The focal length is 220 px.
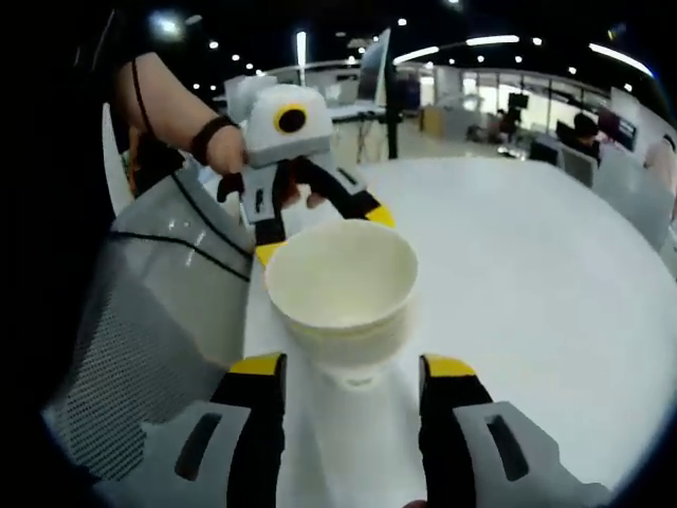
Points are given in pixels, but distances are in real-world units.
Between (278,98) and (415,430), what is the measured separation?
267 millimetres

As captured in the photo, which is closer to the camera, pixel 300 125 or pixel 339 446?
pixel 339 446

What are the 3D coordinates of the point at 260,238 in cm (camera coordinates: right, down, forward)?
(-6.6, -1.4, 15.5)

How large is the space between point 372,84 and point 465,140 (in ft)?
14.97

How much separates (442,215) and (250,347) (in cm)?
33.3

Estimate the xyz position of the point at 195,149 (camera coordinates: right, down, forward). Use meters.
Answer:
(-0.195, -0.136, 0.208)

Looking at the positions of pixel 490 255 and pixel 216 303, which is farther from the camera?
pixel 490 255

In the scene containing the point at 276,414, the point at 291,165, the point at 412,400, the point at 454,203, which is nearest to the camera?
the point at 276,414

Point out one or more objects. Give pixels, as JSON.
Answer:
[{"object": "mesh chair", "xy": [138, 319]}]

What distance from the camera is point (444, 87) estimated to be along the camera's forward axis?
11.409ft

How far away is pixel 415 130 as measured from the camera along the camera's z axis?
455.7 centimetres

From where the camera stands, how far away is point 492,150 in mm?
3530

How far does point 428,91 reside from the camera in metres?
3.76

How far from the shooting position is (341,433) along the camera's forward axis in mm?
129

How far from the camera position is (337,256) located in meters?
0.12

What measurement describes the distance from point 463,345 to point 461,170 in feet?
1.66

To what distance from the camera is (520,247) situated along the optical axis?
269 millimetres

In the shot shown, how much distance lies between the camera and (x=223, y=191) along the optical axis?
0.19 metres
